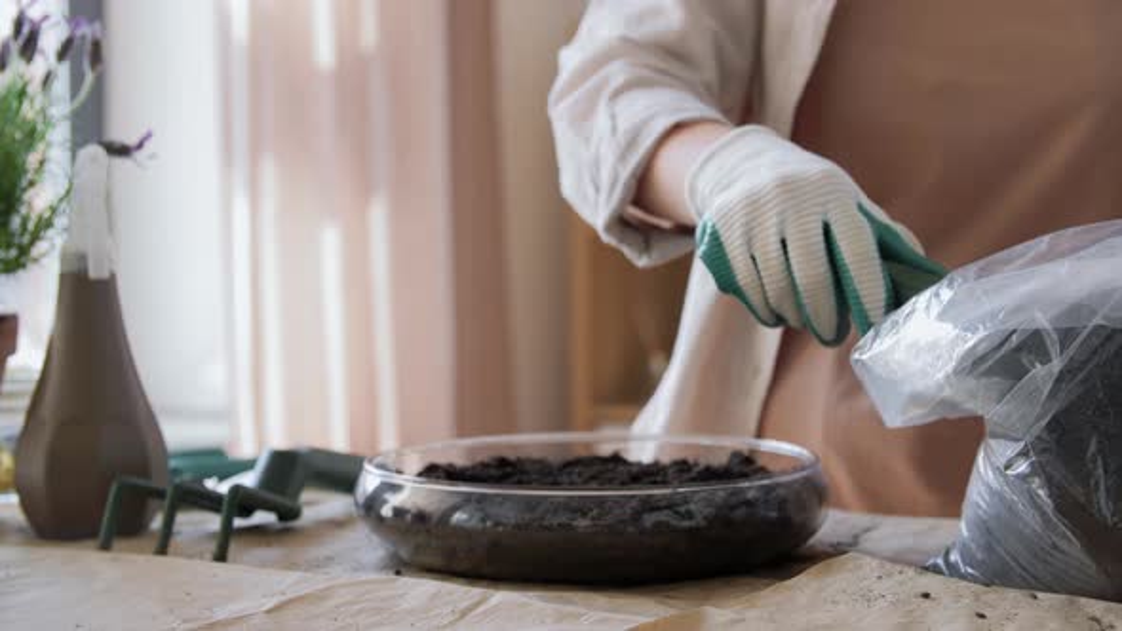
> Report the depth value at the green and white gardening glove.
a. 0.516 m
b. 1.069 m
b. 1.069 m
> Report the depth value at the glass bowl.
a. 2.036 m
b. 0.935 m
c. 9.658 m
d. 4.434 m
b. 0.935 m
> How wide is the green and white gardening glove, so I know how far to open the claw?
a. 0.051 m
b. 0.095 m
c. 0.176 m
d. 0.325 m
b. 0.095 m
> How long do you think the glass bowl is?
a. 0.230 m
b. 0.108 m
a. 0.230 m
